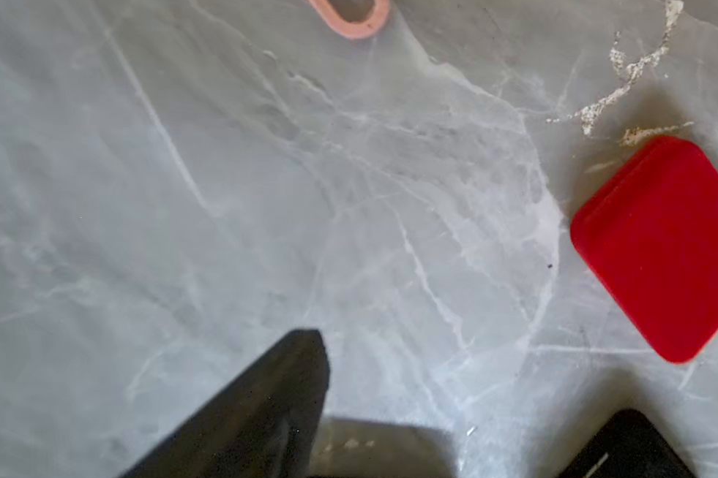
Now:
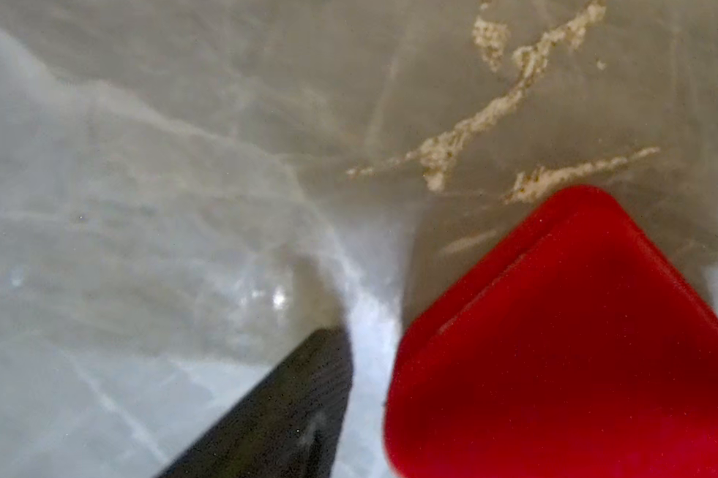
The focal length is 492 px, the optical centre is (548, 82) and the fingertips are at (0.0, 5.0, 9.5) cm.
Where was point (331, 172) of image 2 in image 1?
[540, 120]
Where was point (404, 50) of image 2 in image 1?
[579, 60]
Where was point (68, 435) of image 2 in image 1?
[382, 266]
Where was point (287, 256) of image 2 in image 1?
[512, 165]
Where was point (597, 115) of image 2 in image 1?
[664, 102]
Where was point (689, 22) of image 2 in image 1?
[706, 58]
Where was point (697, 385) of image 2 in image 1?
out of view
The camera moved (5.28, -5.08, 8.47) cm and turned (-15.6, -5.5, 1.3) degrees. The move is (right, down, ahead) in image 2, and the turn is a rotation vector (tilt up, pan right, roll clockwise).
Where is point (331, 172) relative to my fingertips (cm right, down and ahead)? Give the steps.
Same point in image 1: (540, 120)
Lens distortion: small
Without the rotation = (540, 120) rotated by (15.6, 5.5, -1.3) degrees = (587, -16)
Disparity in x = 587 - 331 = 256 px
Pixels from centre = 587 - 548 = 39 px
Depth = (focal length · move right - pixels from centre · move ahead) / disparity = (492 · 5.28 - 39 · 8.47) / 256 = (2597.76 - 330.33) / 256 = 2267.43 / 256 = 8.9 cm
Right of the camera = (x - centre x) · depth / focal length = (331 - 548) · 8.9 / 492 = -3.9 cm
Down from the camera = (y - centre y) · depth / focal length = (172 - 82) · 8.9 / 492 = 1.6 cm
From the fingertips = (right, down, depth) - fingertips = (-3.9, 1.6, 8.9) - (0.0, 5.0, 9.5) = (-3.9, -3.4, -0.6) cm
Is that point where the fingertips would close? no
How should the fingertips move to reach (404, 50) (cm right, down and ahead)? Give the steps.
Same point in image 1: (579, 60)
Lens distortion: small
Without the rotation = (579, 60) rotated by (15.6, 5.5, -1.3) degrees = (628, -82)
Disparity in x = 628 - 404 = 224 px
Pixels from centre = 628 - 548 = 80 px
Depth = (focal length · move right - pixels from centre · move ahead) / disparity = (492 · 5.28 - 80 · 8.47) / 224 = (2597.76 - 677.6) / 224 = 1920.16 / 224 = 8.6 cm
Right of the camera = (x - centre x) · depth / focal length = (404 - 548) · 8.6 / 492 = -2.5 cm
Down from the camera = (y - centre y) · depth / focal length = (50 - 82) · 8.6 / 492 = -0.6 cm
From the fingertips = (right, down, depth) - fingertips = (-2.5, -0.6, 8.6) - (0.0, 5.0, 9.5) = (-2.5, -5.6, -0.9) cm
Is that point where the fingertips would close? no
